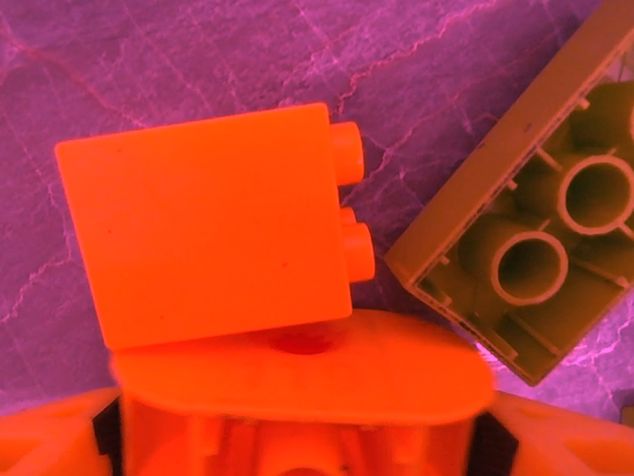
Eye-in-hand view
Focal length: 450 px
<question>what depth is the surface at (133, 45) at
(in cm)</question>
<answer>roughly 8.7 centimetres</answer>
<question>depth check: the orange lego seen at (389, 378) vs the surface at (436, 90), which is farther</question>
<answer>the surface at (436, 90)</answer>
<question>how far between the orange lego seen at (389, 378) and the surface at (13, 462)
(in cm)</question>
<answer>roughly 6.1 centimetres</answer>
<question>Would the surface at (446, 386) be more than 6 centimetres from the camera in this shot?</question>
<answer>yes</answer>
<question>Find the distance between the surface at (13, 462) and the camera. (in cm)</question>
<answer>roughly 6.8 centimetres</answer>
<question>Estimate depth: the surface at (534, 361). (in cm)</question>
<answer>roughly 8.4 centimetres</answer>
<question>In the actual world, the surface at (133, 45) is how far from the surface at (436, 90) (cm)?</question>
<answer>roughly 6.1 centimetres</answer>
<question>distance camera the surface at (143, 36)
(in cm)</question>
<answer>roughly 8.7 centimetres</answer>
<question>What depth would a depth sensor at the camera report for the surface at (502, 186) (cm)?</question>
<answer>roughly 7.5 centimetres</answer>
